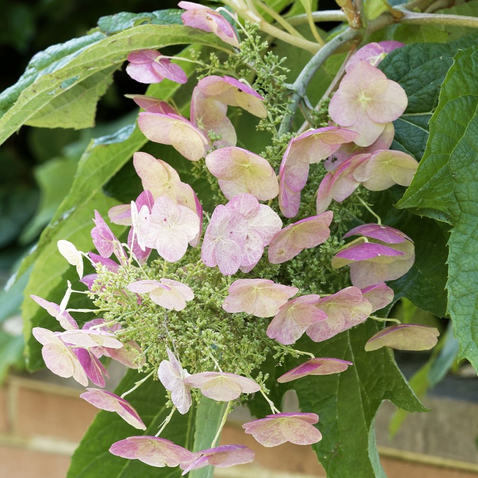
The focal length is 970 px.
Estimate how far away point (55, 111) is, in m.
0.499
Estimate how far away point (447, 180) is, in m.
0.398
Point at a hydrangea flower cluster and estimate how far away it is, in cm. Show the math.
Position in the image: (226, 245)
Endpoints: (112, 453), (380, 45)
Apparent size = √((380 − 112)² + (453 − 45)²) = 488 px
True size ≈ 19.2 cm
Distance = focal length × true size / apparent size = 970 × 19.2 / 488 = 38.2 cm
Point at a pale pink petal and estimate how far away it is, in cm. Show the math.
Position in the image: (151, 451)
Endpoints: (111, 445), (195, 457)
Apparent size = √((195 − 111)² + (457 − 445)²) = 85 px
True size ≈ 3.3 cm
Distance = focal length × true size / apparent size = 970 × 3.3 / 85 = 37.7 cm
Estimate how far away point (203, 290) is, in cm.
36.6
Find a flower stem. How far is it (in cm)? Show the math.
Position in the image: (312, 71)
Endpoints: (278, 134), (348, 27)
Apparent size = √((348 − 278)² + (134 − 27)²) = 128 px
True size ≈ 5.8 cm
Distance = focal length × true size / apparent size = 970 × 5.8 / 128 = 44.0 cm
